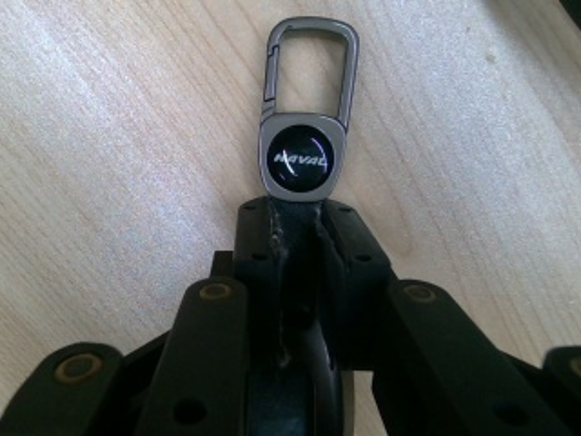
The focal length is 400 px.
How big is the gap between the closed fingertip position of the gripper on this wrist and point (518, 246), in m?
0.062

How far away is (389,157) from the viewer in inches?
4.13

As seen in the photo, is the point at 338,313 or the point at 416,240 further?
the point at 416,240

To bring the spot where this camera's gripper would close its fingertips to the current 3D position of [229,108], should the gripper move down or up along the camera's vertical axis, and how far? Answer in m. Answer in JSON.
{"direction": "up", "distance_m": 0.034}

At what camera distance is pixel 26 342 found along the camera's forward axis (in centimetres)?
11.2

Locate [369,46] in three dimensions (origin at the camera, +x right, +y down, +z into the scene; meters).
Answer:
(0.019, -0.042, 0.098)

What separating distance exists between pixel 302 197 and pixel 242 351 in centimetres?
3.6

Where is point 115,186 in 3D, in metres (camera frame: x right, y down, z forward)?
(-0.047, -0.009, 0.103)

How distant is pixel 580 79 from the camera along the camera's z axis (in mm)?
103

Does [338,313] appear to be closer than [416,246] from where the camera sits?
Yes

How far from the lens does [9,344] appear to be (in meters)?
0.112

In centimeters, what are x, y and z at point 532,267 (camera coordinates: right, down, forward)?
(6.7, 1.4, 11.5)

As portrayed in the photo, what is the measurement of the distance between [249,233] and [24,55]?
0.244 ft

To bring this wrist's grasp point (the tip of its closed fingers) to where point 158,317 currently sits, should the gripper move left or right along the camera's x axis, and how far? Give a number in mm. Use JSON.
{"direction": "left", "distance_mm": 39}

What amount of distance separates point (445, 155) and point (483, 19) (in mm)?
33

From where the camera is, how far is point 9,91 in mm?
95

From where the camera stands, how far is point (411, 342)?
0.203 feet

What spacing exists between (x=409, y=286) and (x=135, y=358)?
0.165 feet

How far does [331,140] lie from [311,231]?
0.020 m

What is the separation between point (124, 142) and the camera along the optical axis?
100 millimetres

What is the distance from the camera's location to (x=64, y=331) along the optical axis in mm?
112

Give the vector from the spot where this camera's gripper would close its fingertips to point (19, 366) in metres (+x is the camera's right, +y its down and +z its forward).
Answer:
(-0.083, 0.039, 0.001)

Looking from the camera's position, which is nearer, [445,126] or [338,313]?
[338,313]

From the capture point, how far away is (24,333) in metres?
0.111

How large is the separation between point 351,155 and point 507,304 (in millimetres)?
63
